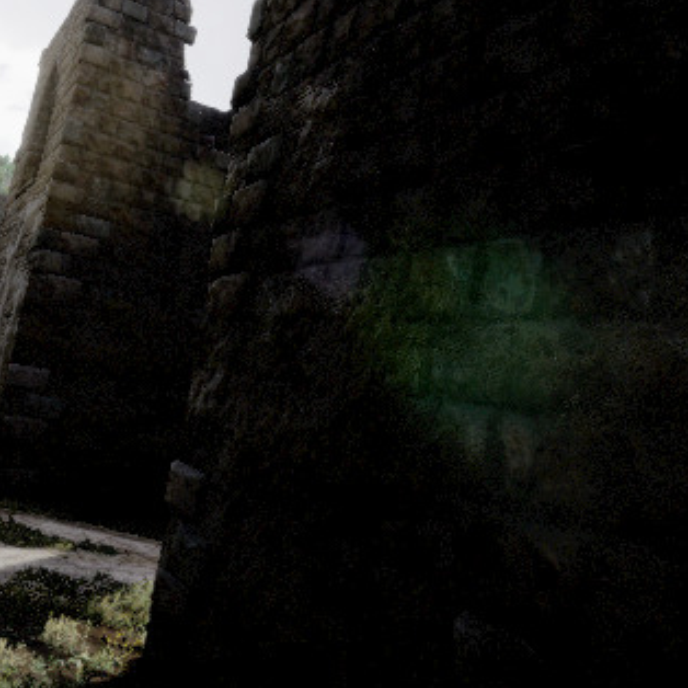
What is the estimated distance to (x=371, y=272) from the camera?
444 cm

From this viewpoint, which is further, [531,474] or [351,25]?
[351,25]

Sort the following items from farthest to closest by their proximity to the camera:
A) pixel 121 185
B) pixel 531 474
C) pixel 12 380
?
1. pixel 121 185
2. pixel 12 380
3. pixel 531 474

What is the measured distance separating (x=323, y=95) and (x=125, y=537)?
26.3 ft

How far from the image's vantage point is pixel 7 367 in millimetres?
12042

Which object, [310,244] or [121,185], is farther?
[121,185]

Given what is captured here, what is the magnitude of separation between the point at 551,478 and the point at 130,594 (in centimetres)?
612

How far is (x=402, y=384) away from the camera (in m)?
4.03

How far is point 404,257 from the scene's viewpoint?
4171 millimetres

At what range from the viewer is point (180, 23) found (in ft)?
44.4

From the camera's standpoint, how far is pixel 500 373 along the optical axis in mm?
3474

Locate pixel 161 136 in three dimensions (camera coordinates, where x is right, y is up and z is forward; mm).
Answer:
(-3688, 4178, 13426)

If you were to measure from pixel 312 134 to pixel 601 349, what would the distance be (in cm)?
310

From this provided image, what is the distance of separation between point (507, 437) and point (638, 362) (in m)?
0.72

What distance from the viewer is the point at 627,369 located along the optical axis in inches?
115

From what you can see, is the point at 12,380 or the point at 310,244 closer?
the point at 310,244

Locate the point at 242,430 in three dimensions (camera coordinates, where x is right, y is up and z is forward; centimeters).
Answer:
(-79, -64, 551)

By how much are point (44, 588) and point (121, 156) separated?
27.5ft

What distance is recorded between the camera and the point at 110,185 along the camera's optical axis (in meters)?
12.9

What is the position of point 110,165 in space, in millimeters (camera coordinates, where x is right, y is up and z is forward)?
(-4519, 3446, 12846)

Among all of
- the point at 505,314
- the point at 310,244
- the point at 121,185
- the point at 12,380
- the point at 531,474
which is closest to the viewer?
the point at 531,474

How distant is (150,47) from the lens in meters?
13.2

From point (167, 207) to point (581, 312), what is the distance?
11.7 metres
